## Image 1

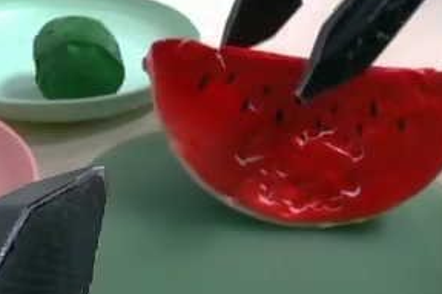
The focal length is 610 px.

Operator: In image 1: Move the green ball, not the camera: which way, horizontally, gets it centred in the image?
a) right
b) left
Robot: a
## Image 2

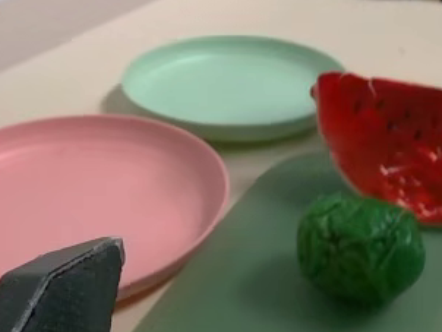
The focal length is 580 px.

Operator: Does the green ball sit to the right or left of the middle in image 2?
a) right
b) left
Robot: a
